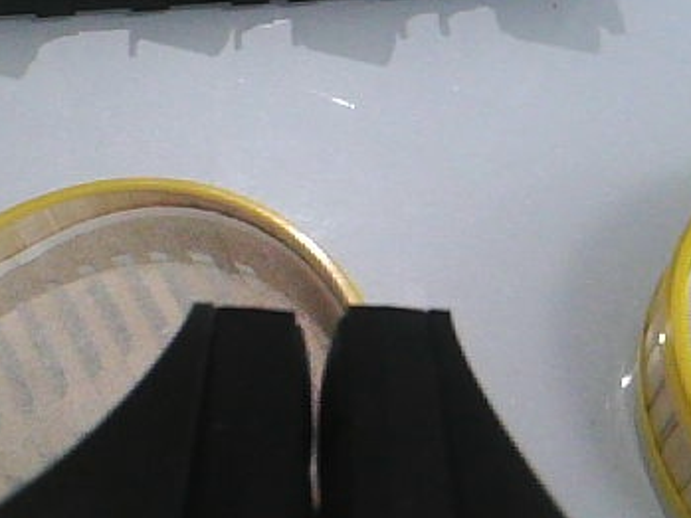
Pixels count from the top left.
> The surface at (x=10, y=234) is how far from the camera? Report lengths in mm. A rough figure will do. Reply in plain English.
Estimated at 435 mm.
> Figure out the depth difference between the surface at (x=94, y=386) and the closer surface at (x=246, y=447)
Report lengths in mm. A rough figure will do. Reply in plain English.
Approximately 345 mm.
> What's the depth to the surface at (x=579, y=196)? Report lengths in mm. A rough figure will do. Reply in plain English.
Looks like 497 mm.
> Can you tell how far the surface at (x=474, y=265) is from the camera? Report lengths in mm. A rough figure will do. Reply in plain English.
Estimated at 478 mm.
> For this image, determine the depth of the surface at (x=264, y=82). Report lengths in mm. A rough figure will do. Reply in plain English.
Close to 541 mm.
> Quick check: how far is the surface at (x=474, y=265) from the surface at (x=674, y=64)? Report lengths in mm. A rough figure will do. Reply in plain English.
Straight line: 176 mm.
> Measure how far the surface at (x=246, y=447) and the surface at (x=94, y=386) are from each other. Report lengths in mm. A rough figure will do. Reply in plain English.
Looks like 362 mm.
